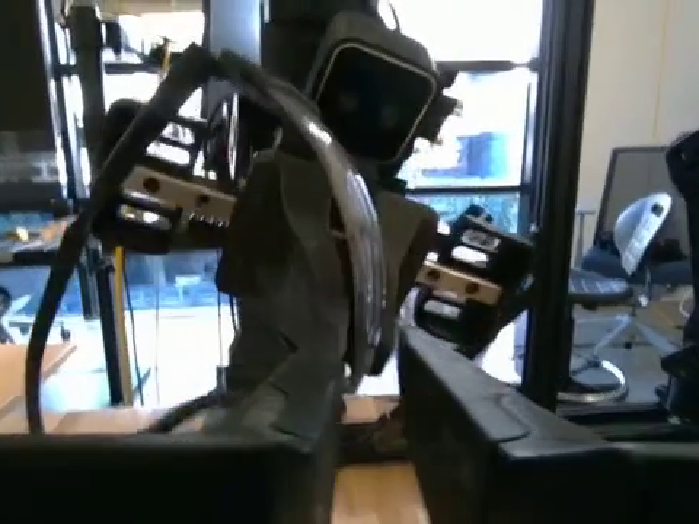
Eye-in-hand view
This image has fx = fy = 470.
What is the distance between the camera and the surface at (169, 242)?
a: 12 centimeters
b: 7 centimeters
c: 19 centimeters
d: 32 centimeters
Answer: c
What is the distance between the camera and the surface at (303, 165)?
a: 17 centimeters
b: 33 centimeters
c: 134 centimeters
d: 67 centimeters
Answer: a
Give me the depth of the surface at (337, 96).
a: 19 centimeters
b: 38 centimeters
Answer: a
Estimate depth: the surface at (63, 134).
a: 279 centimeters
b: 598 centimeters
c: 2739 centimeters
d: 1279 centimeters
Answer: a
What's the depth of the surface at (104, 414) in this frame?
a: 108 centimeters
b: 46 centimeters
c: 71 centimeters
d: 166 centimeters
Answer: c
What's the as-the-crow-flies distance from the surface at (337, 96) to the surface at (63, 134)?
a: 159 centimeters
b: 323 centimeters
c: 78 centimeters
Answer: b
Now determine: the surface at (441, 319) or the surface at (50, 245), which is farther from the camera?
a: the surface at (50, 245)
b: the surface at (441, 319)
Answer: a
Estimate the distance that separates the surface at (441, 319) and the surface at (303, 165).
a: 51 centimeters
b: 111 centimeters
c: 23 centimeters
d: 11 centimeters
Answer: d
